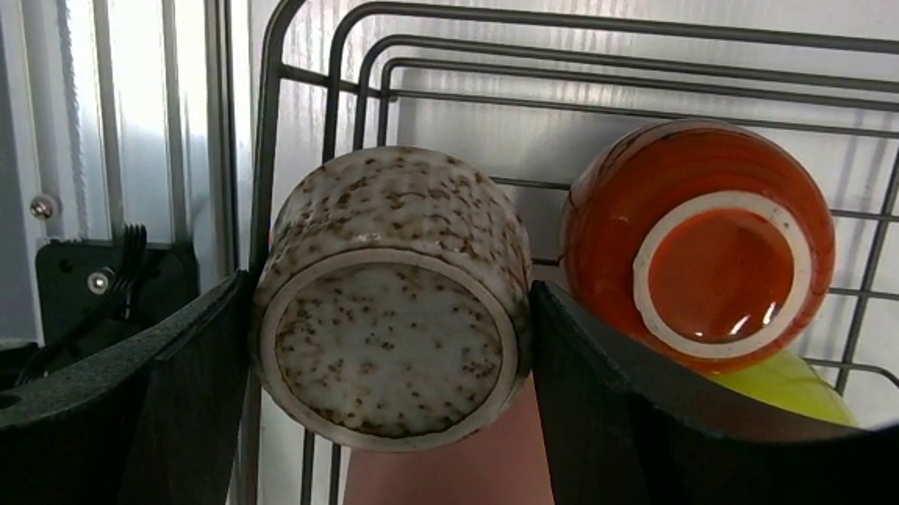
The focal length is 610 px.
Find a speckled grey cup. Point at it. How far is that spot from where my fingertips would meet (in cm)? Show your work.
Where the fingertips would meet: pixel (395, 291), depth ≈ 14.9 cm
Speckled grey cup: pixel (393, 332), depth ≈ 13.1 cm
Ahead = object depth - fingertip depth = 13.1 - 14.9 = -1.8 cm
Right of the fingertips ≈ 0.0 cm
Down from the fingertips ≈ 0.7 cm
Distance = √(ahead² + right² + down²) = √((-1.8)² + 0.0² + 0.7²) = 1.9 cm
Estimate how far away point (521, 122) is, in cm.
24.7
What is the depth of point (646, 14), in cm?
23.4
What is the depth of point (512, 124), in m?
0.248
